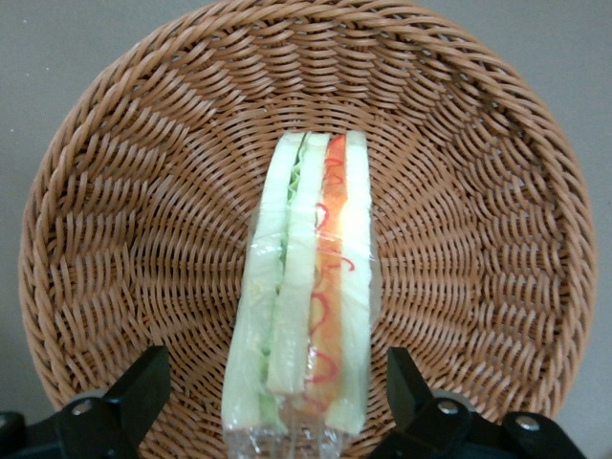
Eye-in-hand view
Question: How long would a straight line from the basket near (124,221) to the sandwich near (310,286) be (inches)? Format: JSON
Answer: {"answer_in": 5.4}

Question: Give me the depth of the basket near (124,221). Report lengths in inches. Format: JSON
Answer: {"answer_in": 8.6}

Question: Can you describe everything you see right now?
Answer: I'm looking down at a round, brown woven basket on a plain grey surface. A long sandwich in clear plastic wrap lies inside it, with white bread, some green filling and an orange filling with red squiggles. Two black gripper fingers reach in from the bottom corners.

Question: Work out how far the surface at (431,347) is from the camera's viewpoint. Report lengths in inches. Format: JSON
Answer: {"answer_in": 9.3}

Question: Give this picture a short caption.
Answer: A plastic-wrapped sandwich rests in a round wicker basket between two open gripper fingers.

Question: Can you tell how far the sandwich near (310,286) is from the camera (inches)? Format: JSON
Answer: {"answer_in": 5.6}

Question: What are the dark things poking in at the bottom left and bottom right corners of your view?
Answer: They are the black fingers of a gripper.

